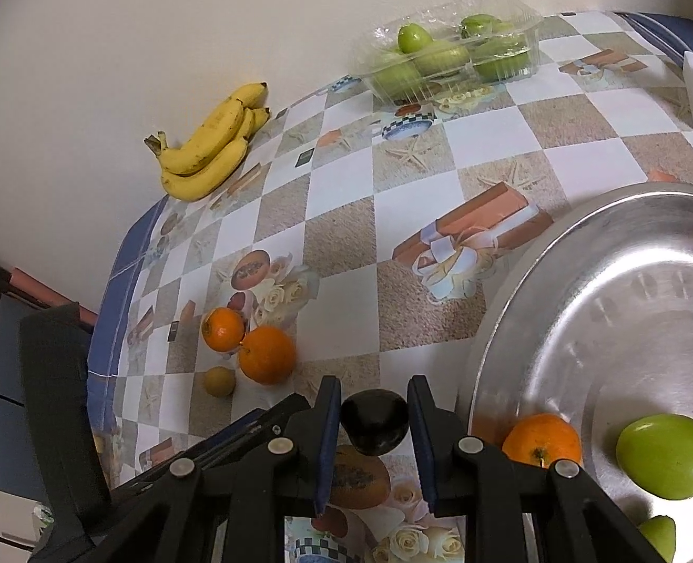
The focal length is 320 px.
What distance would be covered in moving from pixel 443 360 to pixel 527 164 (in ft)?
0.47

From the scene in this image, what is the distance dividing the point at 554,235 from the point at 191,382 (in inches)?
12.44

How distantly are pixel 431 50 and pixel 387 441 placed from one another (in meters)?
0.29

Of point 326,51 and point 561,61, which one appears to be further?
point 326,51

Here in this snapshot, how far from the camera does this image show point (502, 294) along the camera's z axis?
132mm

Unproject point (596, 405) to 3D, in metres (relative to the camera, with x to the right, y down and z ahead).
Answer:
(0.119, 0.058, 0.111)

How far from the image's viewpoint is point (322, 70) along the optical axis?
0.38 metres

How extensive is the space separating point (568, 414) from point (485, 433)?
4.6 cm

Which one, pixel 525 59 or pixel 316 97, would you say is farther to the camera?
pixel 316 97

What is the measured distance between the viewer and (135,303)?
443 mm

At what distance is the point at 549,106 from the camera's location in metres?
0.19

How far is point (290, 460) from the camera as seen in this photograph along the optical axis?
7.1 centimetres

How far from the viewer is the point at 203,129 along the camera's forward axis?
403 mm

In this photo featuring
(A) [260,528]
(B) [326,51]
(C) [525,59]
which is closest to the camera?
(A) [260,528]

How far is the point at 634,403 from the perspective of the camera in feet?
0.33

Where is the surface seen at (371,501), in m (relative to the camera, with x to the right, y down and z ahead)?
(0.012, 0.123, 0.150)

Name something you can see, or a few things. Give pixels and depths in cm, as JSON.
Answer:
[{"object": "metal tray", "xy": [608, 277], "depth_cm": 12.8}]

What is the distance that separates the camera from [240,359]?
0.682 feet
